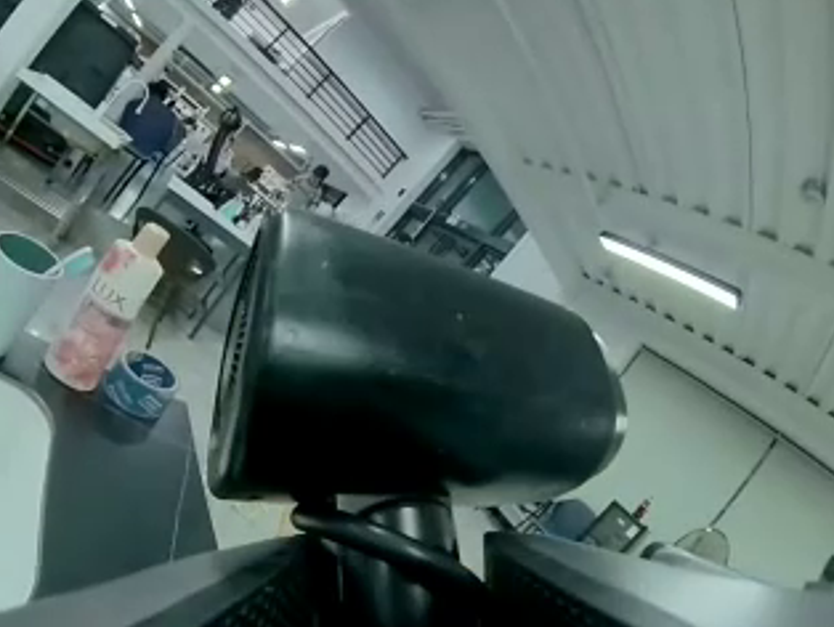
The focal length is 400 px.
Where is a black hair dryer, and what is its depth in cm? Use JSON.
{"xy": [420, 373], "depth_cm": 9.8}
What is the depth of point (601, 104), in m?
2.163
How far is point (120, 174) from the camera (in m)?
2.375
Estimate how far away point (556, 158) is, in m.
3.072
